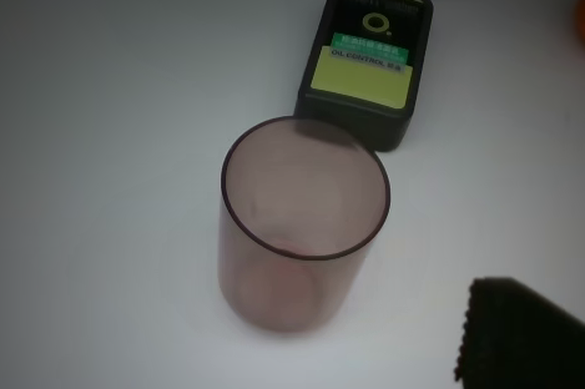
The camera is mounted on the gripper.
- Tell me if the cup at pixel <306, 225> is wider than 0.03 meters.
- yes
